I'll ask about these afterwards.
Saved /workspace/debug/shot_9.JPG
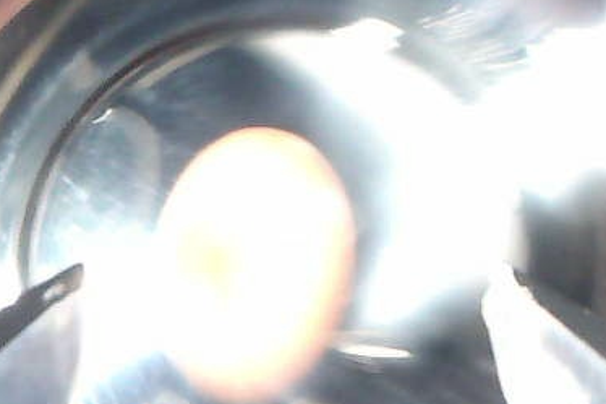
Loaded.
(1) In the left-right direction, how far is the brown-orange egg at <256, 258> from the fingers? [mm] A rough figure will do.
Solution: Left 10 mm.
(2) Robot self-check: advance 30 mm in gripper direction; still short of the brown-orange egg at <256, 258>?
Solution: Yes.
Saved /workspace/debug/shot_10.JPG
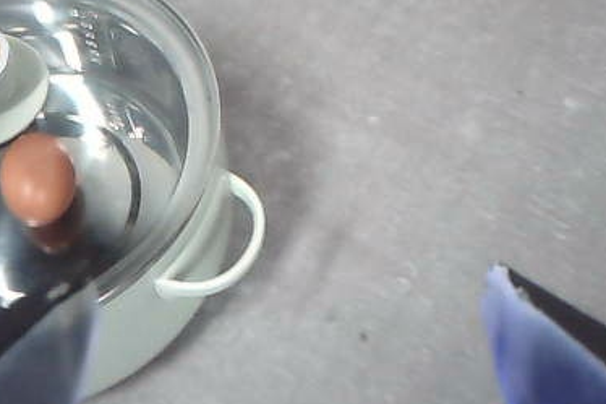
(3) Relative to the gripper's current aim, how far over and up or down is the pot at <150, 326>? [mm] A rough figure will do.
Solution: Left 76 mm / down 163 mm.
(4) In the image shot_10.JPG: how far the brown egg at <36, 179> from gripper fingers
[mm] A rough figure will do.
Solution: Roughly 326 mm.
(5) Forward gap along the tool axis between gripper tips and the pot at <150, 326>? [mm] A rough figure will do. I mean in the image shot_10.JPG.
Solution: Roughly 214 mm.
